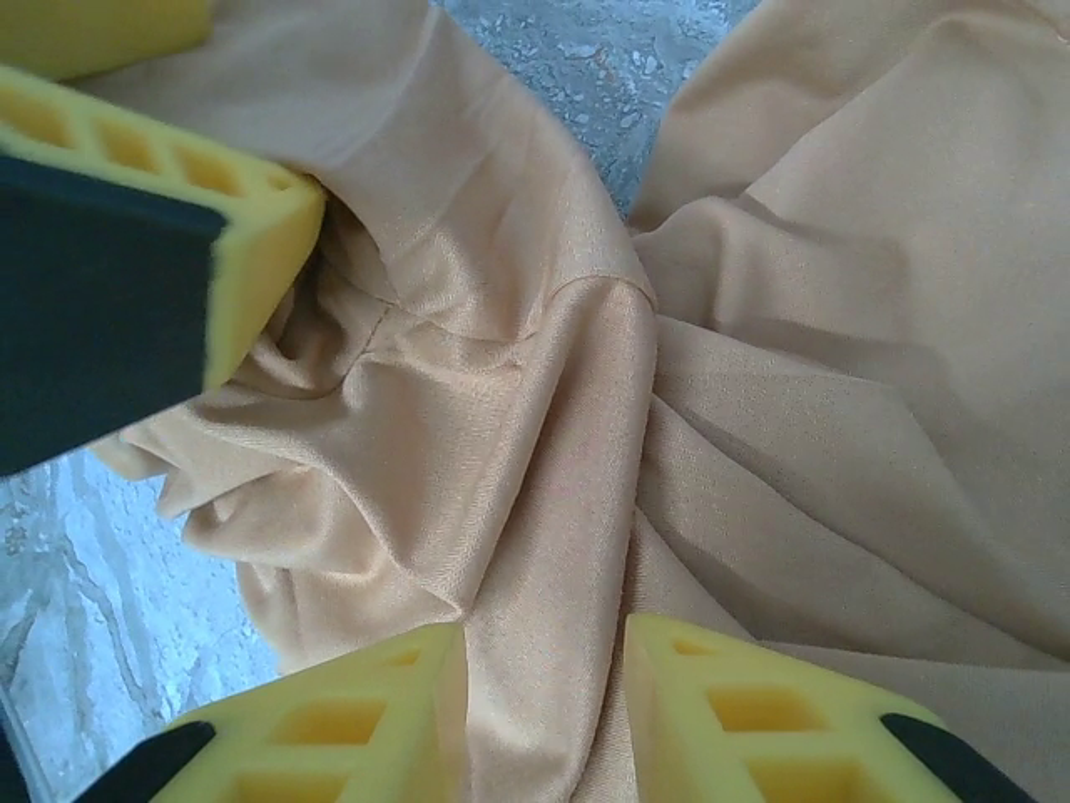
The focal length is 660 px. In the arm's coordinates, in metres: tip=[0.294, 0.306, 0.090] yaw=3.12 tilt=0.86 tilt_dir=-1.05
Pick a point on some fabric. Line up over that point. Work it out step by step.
Fabric: pixel (759, 410)
Going straight down, the gripper lands at: (618, 635)
Gap right in the image ≈ 0.025 m
Gap up in the image ≈ 0.041 m
Image right, in the arm's axes = (cos(yaw), sin(yaw)) = (cos(3.12), sin(3.12)) = (-1.000, 0.022)
Image up, in the arm's axes = (-sin(yaw), cos(yaw)) = (-0.022, -1.000)
Move = gap right · image right + gap up · image up = 0.025 · (-1.000, 0.022) + 0.041 · (-0.022, -1.000) = (-0.026, -0.040) m
New position = tip + move = (0.294, 0.306) + (-0.026, -0.040) = (0.268, 0.266) m
Distance to move = √((-0.026)² + (-0.040)²) = 0.048 m
Lined up before moving (within 0.02 m)? 0.048 ≥ 0.02, so no
